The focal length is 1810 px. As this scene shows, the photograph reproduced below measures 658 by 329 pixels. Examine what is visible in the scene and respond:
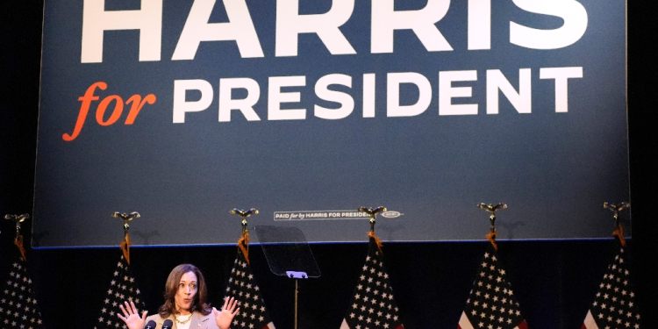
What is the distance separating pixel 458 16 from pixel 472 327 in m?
2.36

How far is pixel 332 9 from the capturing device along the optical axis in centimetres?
1308

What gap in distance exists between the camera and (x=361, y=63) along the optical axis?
42.1ft

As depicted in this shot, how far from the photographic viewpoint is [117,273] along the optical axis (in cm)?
1266

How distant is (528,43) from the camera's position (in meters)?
12.5

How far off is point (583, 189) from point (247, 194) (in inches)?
93.5

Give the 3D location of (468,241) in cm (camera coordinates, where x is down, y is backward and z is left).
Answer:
(52, -1212, -94)

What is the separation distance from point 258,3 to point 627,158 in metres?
3.08

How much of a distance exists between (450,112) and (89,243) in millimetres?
2726

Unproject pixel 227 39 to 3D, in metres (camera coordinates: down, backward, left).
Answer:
(-0.91, -13.20, 0.74)

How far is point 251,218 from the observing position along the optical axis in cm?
1255

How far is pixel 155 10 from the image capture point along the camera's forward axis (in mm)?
13516

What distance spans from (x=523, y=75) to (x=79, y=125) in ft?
10.8

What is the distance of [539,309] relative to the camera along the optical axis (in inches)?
477

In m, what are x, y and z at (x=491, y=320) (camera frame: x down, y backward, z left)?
(1.01, -11.68, -1.05)

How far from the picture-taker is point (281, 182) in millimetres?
12633

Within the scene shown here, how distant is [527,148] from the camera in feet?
39.9

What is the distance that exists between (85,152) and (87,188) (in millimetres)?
291
